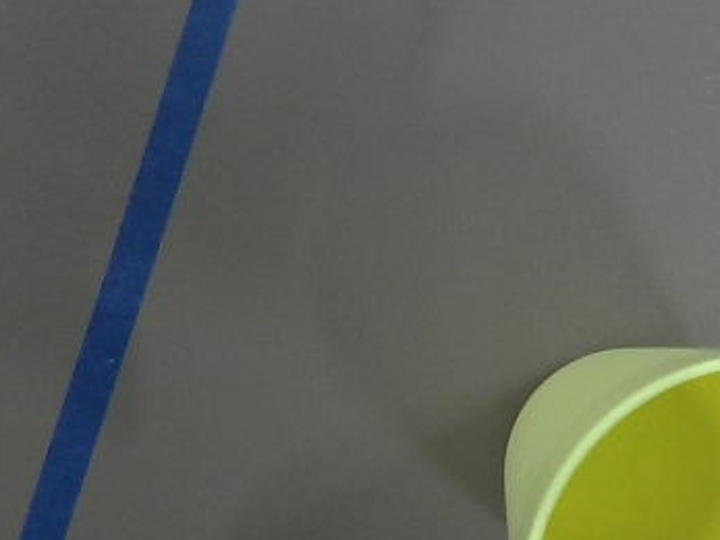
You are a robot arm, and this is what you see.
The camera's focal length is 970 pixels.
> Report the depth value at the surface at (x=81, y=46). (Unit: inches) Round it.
About 9 inches from the camera.
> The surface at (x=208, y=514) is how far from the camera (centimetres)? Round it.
It's 23 centimetres away.
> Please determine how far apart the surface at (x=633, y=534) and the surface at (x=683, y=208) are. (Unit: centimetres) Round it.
That's roughly 8 centimetres.
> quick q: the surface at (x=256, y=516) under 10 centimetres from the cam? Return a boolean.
false
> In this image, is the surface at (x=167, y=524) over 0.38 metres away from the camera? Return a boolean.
false
